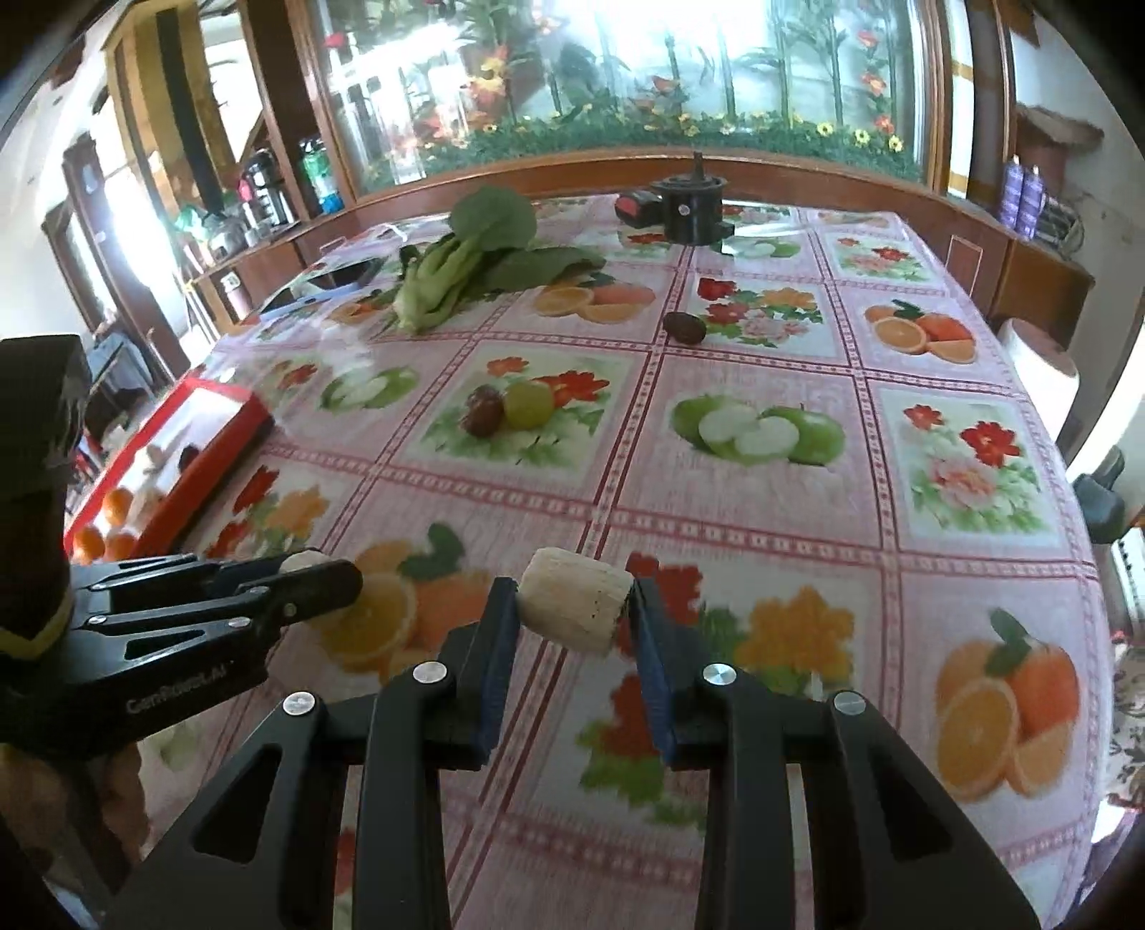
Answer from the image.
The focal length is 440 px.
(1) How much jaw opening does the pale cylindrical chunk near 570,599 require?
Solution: 0.027 meters
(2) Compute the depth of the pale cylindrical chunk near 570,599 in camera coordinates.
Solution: 0.106 meters
